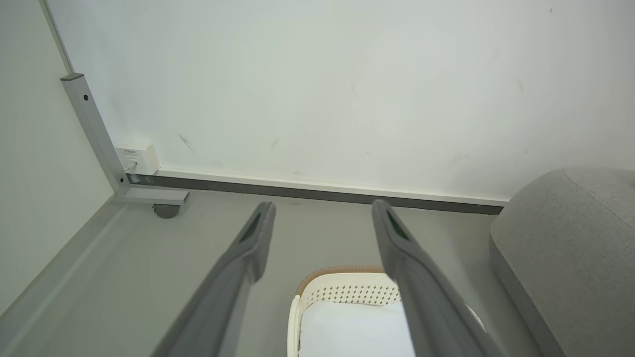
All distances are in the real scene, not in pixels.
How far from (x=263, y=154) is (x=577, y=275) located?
0.76m

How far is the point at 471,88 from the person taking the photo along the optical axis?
61.6 cm

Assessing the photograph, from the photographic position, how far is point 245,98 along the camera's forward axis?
644 millimetres

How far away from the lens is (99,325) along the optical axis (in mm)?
475

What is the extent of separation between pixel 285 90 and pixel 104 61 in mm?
469

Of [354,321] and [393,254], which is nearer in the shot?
[393,254]

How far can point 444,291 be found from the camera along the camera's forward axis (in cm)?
6.3

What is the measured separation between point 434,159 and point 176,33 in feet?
2.55

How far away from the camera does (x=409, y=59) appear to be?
58.1 centimetres

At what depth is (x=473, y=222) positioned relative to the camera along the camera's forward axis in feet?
2.74

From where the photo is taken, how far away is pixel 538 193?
51.4cm

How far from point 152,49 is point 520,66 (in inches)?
35.91

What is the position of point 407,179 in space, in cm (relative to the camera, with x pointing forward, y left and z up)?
(79.6, -29.5, 3.4)

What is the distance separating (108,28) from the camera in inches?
21.47

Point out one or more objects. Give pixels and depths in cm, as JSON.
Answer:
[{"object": "white perforated basket", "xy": [342, 290], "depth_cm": 48.8}, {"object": "grey seat", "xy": [570, 238], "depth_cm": 42.9}]

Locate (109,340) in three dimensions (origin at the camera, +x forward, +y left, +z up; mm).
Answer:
(458, 415, -302)

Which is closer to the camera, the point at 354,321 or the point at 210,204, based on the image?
the point at 354,321
